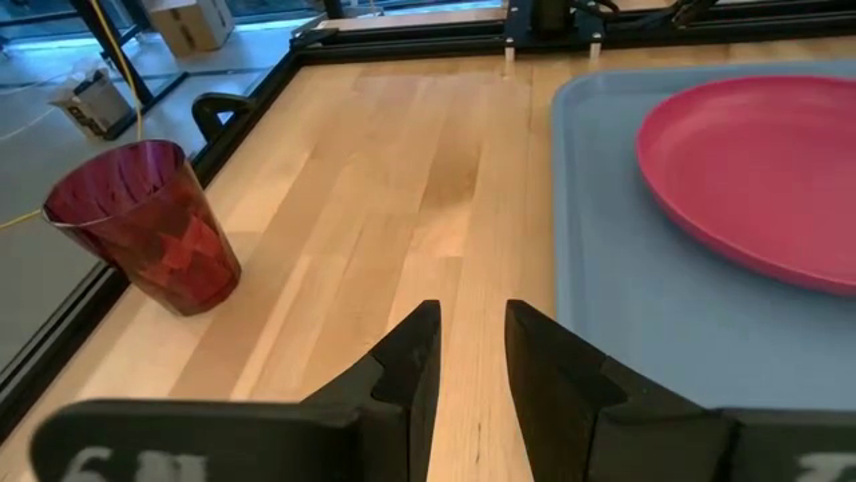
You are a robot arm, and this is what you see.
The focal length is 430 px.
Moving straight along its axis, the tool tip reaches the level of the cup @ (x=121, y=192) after 0.219 m.
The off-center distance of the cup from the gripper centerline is 0.244 m left.
